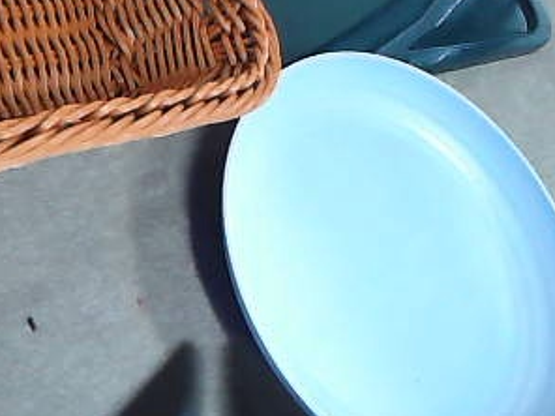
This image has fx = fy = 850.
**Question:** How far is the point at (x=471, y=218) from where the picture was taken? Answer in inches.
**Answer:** 17.7

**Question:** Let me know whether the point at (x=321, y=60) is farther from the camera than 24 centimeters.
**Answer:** yes

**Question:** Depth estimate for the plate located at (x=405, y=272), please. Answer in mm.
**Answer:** 408

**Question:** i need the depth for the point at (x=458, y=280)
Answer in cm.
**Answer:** 42.6

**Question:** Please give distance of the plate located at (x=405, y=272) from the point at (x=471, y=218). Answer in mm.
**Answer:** 62

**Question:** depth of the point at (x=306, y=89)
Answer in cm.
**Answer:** 40.4

